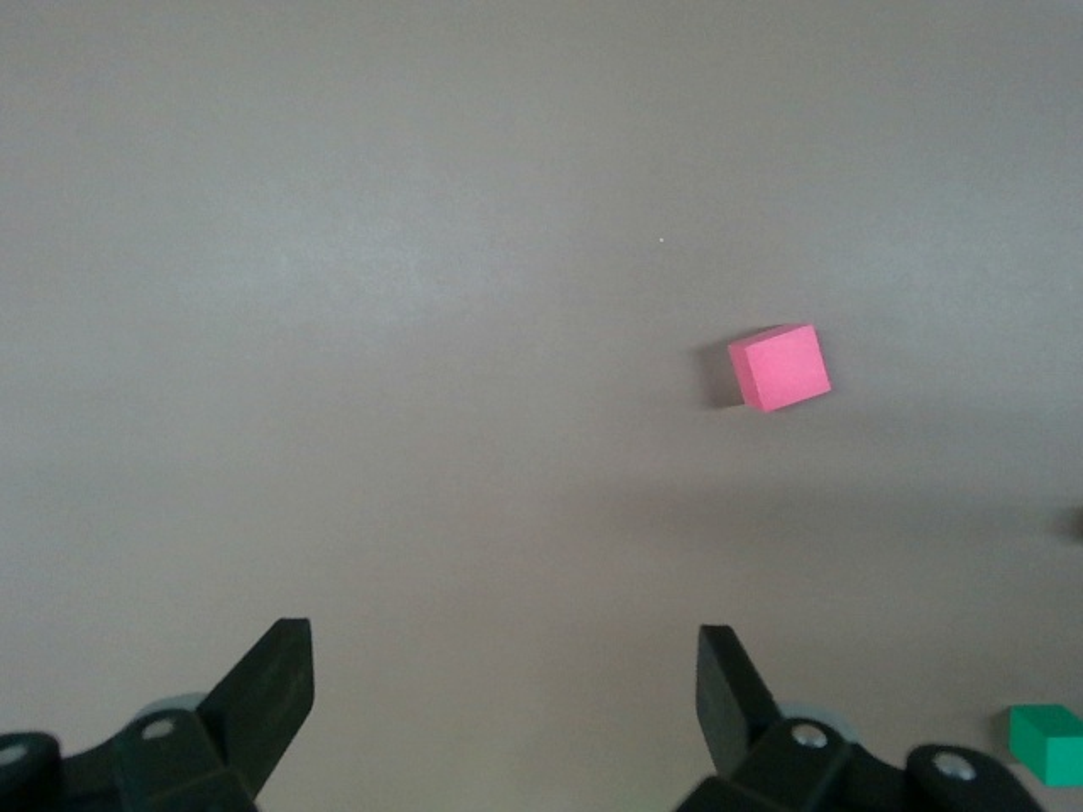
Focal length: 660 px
open gripper how much for the pink-red cube @ (780,367)?
A. 36 mm
B. 70 mm
C. 18 mm
D. 9 mm
B. 70 mm
